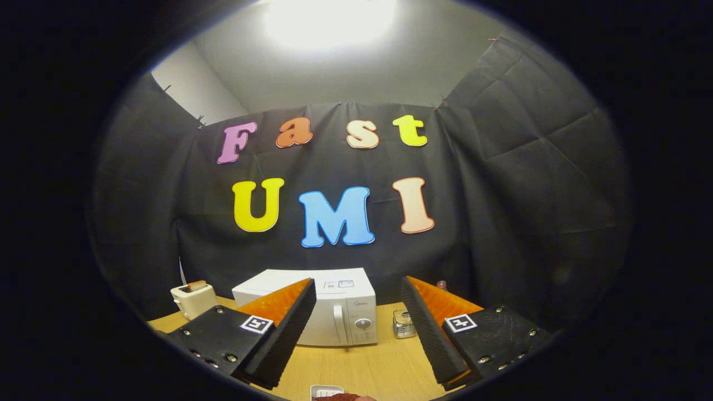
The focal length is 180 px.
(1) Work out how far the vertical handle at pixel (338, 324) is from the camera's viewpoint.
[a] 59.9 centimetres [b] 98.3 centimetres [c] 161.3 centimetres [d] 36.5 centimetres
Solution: [d]
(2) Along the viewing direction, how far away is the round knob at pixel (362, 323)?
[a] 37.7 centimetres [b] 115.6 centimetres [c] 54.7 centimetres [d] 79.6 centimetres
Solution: [a]
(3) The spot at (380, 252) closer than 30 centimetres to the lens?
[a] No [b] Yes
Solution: [a]
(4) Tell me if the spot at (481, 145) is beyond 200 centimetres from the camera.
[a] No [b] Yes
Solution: [a]
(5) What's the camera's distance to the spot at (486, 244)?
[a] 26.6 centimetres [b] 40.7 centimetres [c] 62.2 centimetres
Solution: [c]
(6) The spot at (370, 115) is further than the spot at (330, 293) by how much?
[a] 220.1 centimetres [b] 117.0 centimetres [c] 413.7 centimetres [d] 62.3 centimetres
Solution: [d]
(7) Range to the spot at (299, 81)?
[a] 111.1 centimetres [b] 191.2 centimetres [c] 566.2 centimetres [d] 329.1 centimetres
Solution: [b]
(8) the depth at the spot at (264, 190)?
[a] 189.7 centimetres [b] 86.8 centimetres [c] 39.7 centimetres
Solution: [b]
